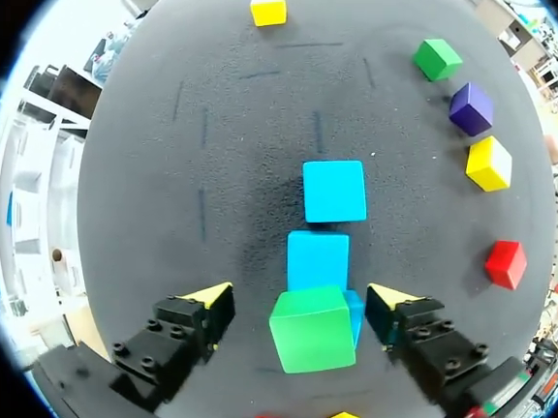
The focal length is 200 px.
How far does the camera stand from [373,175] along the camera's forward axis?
11.9 cm

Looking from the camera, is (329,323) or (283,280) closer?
(329,323)

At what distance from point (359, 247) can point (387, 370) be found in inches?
4.40

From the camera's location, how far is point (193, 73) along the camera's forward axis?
5.74 inches

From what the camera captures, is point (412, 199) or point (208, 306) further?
point (412, 199)

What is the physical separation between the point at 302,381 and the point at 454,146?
0.223 meters

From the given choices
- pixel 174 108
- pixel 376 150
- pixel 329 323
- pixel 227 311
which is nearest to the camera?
pixel 329 323

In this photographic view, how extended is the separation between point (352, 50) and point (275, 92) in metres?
0.080

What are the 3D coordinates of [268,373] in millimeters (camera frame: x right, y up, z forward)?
(-12, -129, 121)

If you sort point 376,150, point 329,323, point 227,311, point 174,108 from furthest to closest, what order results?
point 174,108
point 376,150
point 227,311
point 329,323

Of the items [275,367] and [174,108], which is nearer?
[275,367]

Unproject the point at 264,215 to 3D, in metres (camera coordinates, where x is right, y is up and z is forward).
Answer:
(-0.009, -0.004, 0.128)

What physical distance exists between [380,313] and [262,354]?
0.315 feet

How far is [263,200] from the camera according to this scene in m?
0.128

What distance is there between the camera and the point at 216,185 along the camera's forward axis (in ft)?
0.439

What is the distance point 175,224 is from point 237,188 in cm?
5.6

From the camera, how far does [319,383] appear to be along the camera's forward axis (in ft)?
0.378

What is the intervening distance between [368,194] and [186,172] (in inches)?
5.00

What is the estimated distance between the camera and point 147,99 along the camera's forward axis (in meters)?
0.152

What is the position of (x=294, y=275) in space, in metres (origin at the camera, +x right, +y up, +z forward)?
(0.007, -0.032, 0.094)

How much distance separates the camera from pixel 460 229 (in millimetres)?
107

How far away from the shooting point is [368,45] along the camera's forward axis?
125 mm

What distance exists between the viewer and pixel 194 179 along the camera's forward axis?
0.137m
